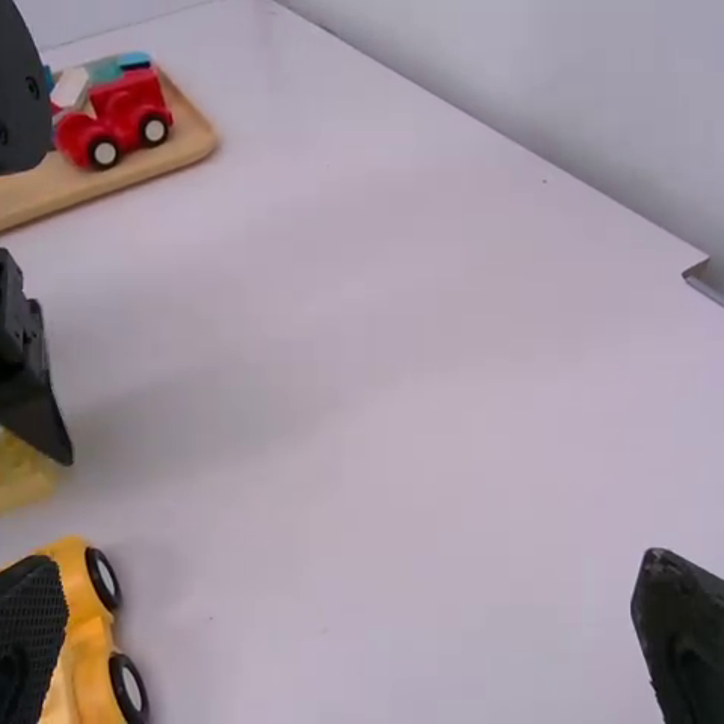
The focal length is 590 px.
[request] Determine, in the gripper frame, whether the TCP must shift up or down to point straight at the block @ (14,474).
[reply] The gripper should go down.
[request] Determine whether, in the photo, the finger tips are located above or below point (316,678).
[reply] The finger tips appear above point (316,678) in the photo.
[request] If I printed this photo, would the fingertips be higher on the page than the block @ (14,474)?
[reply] No.
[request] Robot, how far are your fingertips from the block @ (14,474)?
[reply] I estimate 0.244 metres.
